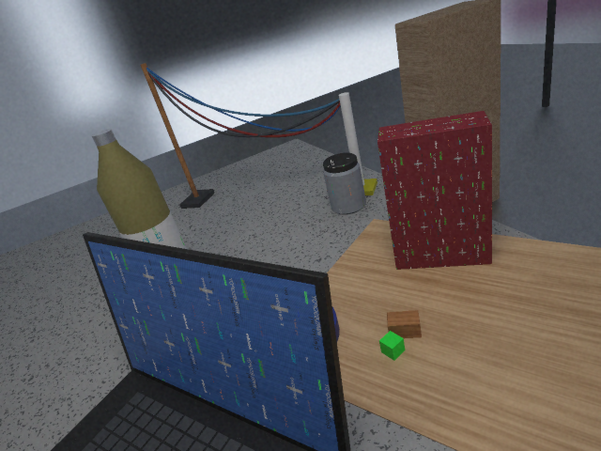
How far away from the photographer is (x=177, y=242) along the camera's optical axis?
2.292 ft

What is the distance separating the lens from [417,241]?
0.63 metres

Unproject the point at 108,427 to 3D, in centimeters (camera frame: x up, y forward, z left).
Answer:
(-25.5, 51.5, 24.3)

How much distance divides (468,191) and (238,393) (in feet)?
1.31

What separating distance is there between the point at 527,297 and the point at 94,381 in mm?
634

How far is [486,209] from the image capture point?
0.58m

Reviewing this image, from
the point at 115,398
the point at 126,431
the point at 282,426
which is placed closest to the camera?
the point at 282,426

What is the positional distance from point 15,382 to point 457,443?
2.162 ft

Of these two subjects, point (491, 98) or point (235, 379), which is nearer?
point (235, 379)

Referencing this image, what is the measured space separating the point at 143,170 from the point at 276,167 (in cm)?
59.1

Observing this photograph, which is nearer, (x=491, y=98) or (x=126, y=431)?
(x=126, y=431)

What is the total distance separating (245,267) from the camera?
37.1 centimetres

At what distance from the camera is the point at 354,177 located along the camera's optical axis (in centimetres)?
81.9

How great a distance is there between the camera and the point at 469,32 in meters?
1.74

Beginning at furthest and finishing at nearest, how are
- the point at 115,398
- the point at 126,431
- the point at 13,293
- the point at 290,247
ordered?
the point at 13,293 > the point at 290,247 > the point at 115,398 > the point at 126,431

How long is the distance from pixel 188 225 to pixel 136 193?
1.243 ft

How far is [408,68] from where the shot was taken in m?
1.84

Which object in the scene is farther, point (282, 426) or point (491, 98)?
point (491, 98)

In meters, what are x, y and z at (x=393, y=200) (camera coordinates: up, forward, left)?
(0.037, 0.599, -0.137)

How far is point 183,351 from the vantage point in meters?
0.49

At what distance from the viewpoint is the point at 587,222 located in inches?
74.19

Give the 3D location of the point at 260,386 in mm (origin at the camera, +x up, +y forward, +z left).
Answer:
(-170, 430, 42)

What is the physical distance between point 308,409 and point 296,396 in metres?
0.02
